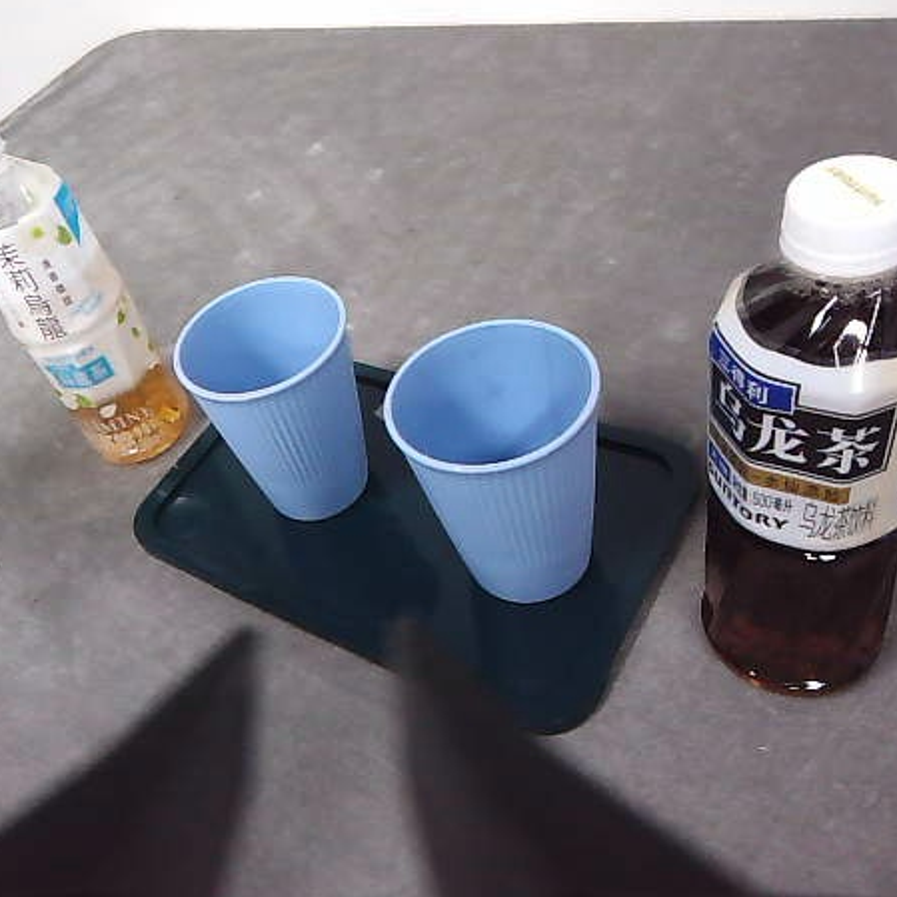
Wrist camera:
For alignment with the tray at [606, 660], the direction of travel is right.
For the fingertips to be even with the tray at [606, 660], the arm must advance twenty-one centimetres.
Seen from the wrist camera, the tray at [606, 660] sits off the gripper axis vertically, at fifteen centimetres down.
